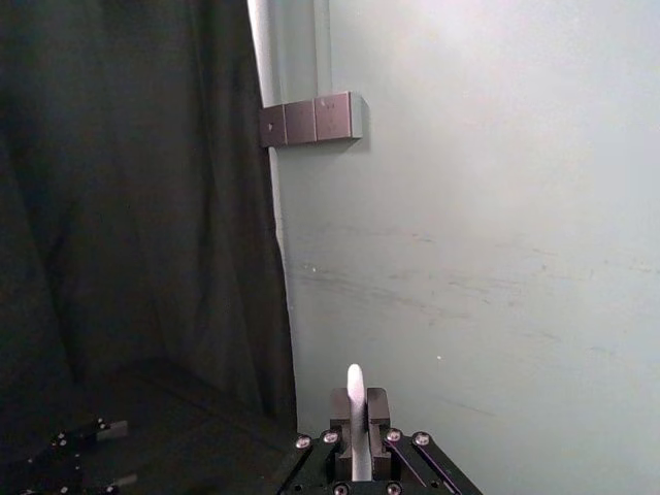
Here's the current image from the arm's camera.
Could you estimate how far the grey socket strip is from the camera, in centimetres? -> Roughly 84.6 cm.
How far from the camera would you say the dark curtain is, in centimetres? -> Roughly 87.1 cm.
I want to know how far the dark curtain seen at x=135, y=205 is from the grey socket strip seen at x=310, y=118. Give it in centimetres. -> Roughly 42.0 cm.
